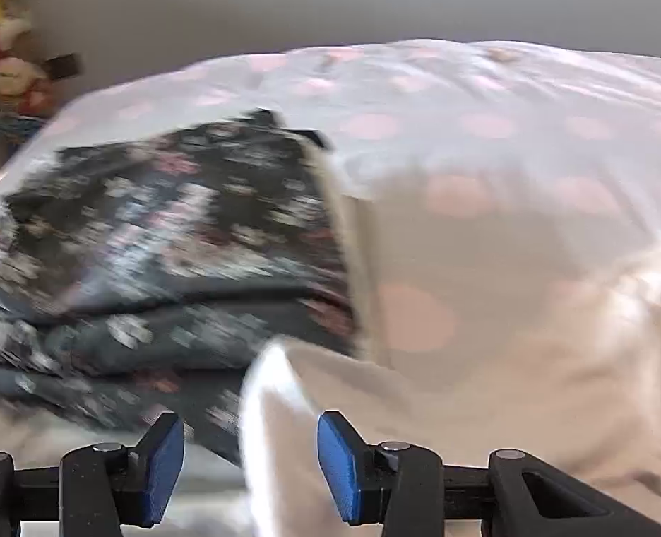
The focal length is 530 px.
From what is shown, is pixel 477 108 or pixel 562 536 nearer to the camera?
pixel 562 536

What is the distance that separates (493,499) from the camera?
3.53 inches

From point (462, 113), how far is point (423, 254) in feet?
0.680

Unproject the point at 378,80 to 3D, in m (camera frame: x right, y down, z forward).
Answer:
(0.053, -0.191, 0.515)

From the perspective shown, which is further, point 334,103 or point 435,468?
point 334,103

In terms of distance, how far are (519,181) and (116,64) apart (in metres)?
1.800

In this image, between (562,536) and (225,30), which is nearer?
(562,536)

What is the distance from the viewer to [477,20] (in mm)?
1640

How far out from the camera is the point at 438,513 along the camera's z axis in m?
0.077

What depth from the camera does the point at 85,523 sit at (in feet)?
0.217

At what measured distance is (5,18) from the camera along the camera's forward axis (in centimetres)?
144.1

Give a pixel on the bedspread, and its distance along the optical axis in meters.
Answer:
(498, 125), 0.490 meters

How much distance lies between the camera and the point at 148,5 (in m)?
1.617

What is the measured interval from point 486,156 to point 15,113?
1.823 metres

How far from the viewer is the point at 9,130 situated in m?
1.662

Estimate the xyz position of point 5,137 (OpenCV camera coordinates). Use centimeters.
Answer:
(-120.0, -51.8, 166.6)

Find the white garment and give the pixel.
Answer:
(569,358)

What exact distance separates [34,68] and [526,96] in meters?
1.760

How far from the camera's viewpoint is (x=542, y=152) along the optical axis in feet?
1.540
